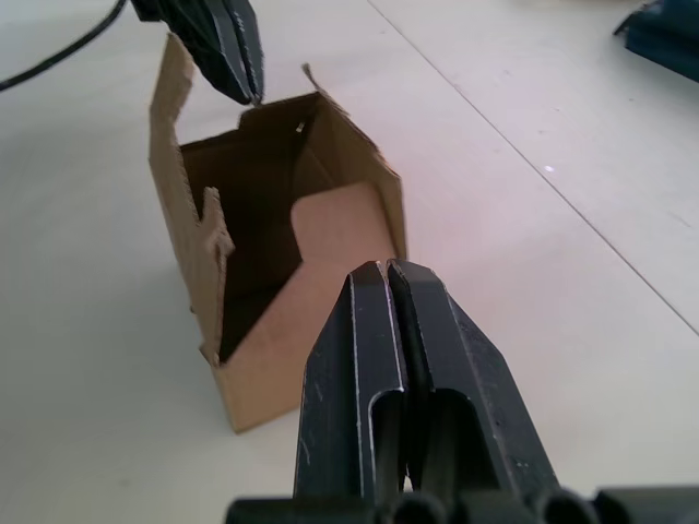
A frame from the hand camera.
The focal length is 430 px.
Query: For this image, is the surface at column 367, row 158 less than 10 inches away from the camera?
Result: Yep
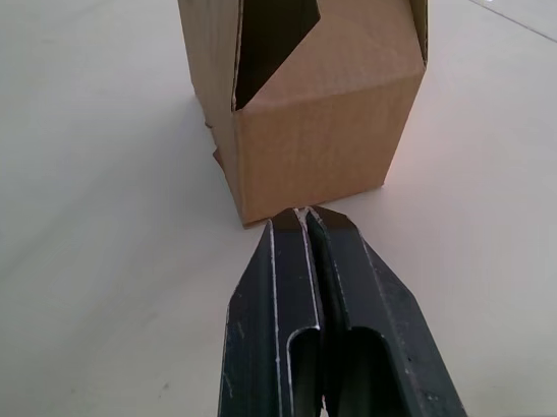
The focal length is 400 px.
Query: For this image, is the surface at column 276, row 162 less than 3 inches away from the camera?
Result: Nope
